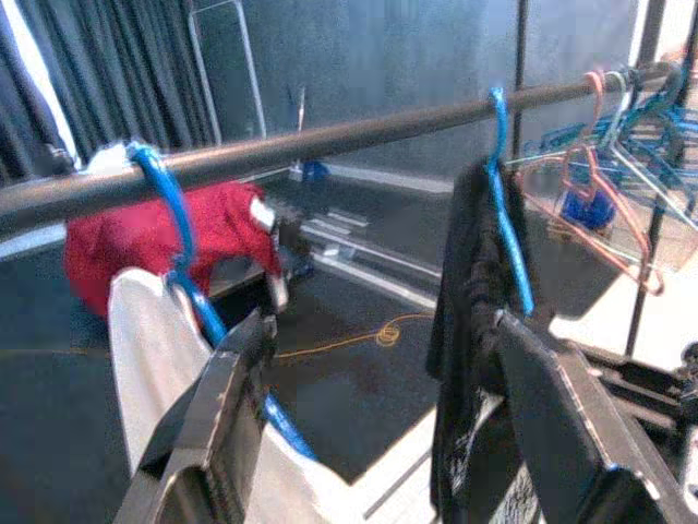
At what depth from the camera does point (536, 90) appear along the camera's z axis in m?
0.408

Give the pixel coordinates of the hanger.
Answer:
(184,231)

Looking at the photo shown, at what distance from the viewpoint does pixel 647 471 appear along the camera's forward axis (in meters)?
0.064

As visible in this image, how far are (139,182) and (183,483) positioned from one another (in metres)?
0.164

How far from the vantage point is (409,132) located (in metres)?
0.309

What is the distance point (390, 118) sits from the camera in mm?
297

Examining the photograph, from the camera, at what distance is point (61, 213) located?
179 millimetres

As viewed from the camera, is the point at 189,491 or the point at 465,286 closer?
the point at 189,491

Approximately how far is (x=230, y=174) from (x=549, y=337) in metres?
0.183

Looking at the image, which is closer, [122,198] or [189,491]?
[189,491]

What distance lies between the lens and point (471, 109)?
0.346 meters

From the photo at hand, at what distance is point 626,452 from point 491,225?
360 mm

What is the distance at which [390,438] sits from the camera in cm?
104.8

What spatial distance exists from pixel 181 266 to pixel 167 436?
19.6 centimetres

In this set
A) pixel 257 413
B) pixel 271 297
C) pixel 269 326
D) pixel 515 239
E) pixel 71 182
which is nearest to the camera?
pixel 257 413

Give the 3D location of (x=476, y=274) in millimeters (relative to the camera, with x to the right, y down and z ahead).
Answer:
(112, 15, 398)

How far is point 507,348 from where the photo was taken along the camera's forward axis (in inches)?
4.16

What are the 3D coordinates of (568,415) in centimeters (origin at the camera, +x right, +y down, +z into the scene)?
(3.8, 2.7, 7.6)
